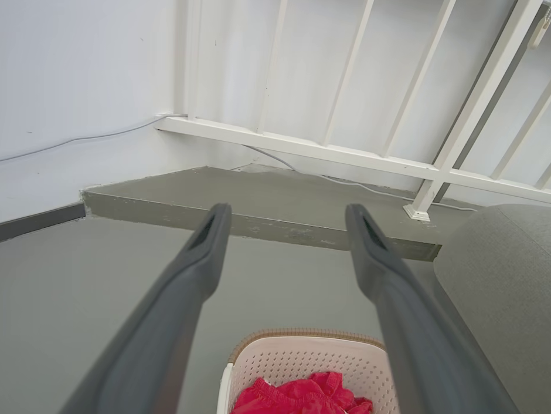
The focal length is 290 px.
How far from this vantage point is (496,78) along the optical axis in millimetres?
735

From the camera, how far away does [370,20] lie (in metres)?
0.84

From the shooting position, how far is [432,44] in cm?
68.4

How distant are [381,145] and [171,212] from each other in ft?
2.53

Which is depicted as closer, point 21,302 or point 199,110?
point 21,302

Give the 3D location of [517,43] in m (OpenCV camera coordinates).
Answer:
(0.613, -0.413, 0.686)

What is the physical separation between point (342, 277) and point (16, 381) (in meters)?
0.68

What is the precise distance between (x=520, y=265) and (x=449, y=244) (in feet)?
0.56

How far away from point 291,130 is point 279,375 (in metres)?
0.79

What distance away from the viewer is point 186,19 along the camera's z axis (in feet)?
2.21

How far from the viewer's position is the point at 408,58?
902 mm

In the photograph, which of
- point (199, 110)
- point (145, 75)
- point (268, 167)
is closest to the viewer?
point (145, 75)

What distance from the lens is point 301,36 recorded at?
88.4cm

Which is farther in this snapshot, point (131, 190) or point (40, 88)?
point (131, 190)

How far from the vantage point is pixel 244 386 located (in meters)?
0.48

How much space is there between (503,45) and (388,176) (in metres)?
0.51

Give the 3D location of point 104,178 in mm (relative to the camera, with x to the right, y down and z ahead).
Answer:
(-447, -75, 750)

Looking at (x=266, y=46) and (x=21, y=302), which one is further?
(x=266, y=46)

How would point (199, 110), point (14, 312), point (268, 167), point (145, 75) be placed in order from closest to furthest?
1. point (14, 312)
2. point (145, 75)
3. point (199, 110)
4. point (268, 167)

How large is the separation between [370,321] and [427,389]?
0.68 m

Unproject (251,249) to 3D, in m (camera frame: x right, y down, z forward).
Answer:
(-0.064, 0.116, 0.789)

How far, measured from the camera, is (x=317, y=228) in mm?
822

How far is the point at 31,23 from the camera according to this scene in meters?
0.49
